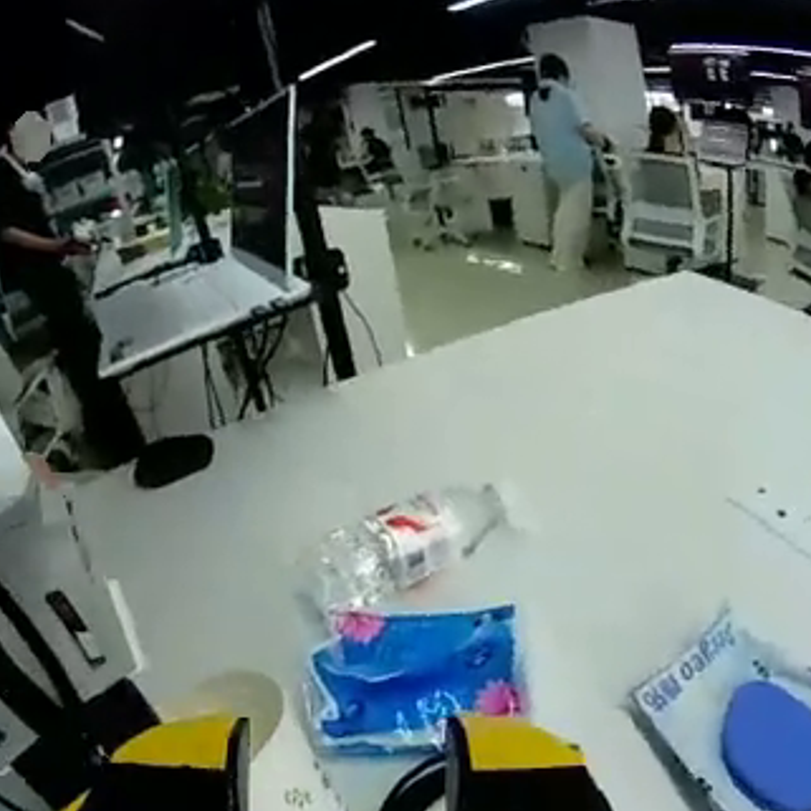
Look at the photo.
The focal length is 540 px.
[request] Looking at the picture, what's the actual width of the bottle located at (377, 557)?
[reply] 5.7 cm.
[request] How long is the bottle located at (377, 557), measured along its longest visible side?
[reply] 16.0 cm.
